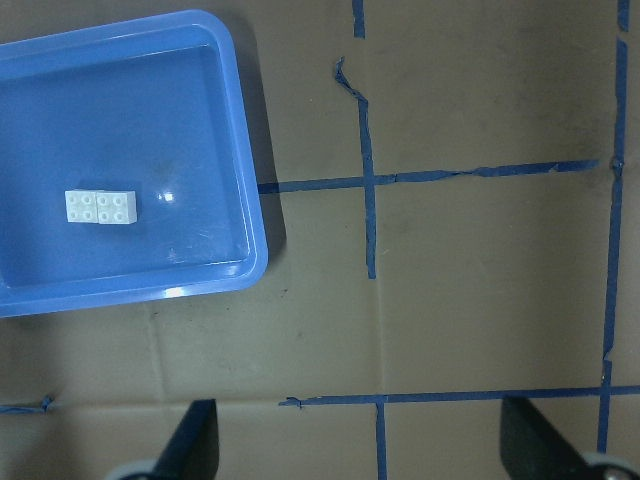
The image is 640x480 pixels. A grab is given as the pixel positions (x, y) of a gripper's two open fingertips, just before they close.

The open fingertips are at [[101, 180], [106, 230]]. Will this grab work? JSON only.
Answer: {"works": true}

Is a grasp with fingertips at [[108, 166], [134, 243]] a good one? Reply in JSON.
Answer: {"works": true}

